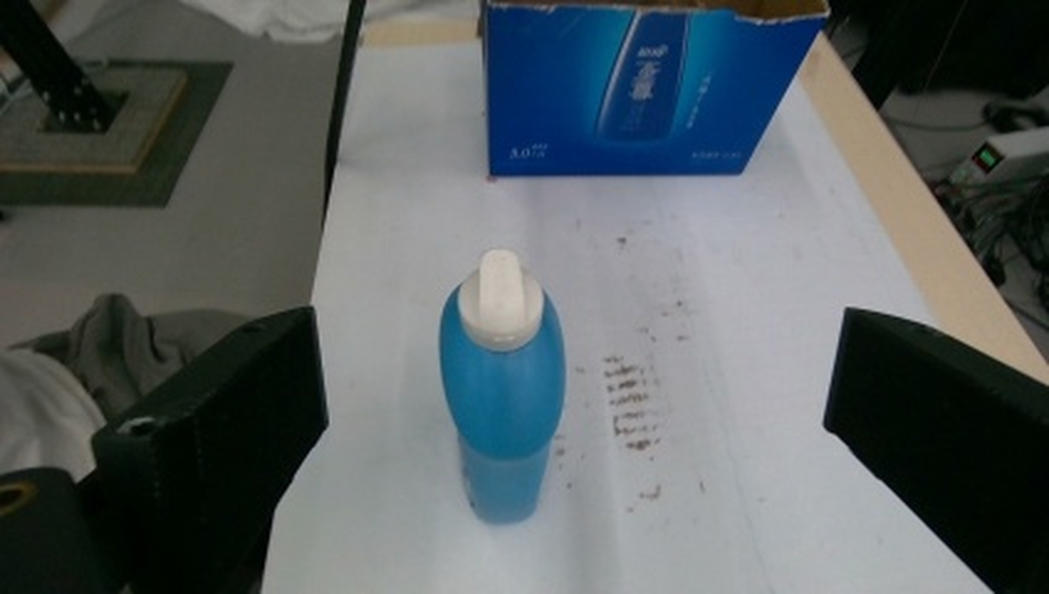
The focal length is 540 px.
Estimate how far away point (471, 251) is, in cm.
45.8
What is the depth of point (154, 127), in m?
1.45
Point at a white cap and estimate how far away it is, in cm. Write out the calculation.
Pixel: (500, 290)
Edges: (471, 275), (532, 336)
Size in the image = √((532 − 471)² + (336 − 275)²) = 86 px
Actual size ≈ 3.3 cm
Depth = focal length × actual size ÷ size in the image = 540 × 3.3 ÷ 86 = 20.7 cm
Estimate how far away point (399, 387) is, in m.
0.39
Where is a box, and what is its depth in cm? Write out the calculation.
Pixel: (634, 87)
Edges: (488, 87), (785, 87)
Size in the image = 785 − 488 = 297 px
Actual size ≈ 24.2 cm
Depth = focal length × actual size ÷ size in the image = 540 × 24.2 ÷ 297 = 44.0 cm
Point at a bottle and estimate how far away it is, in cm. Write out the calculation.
Pixel: (500, 327)
Edges: (446, 392), (564, 379)
Size in the image = √((564 − 446)² + (392 − 379)²) = 119 px
Actual size ≈ 4.8 cm
Depth = focal length × actual size ÷ size in the image = 540 × 4.8 ÷ 119 = 21.8 cm
